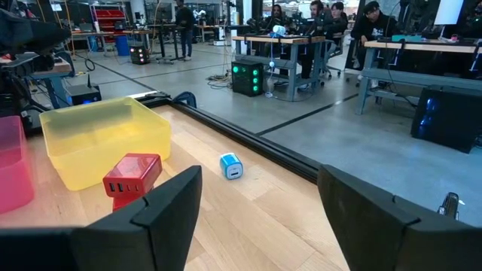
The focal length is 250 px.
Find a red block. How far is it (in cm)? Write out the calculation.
Location: (129, 180)
Edge pixels: (105, 176), (157, 176)
Apparent size = 157 - 105 = 52 px
True size ≈ 5.6 cm
Depth = focal length × true size / apparent size = 250 × 5.6 / 52 = 26.9 cm
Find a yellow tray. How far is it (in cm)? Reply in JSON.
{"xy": [101, 130], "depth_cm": 58.3}
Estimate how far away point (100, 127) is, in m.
0.590
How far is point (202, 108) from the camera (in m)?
3.118
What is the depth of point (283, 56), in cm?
334.5
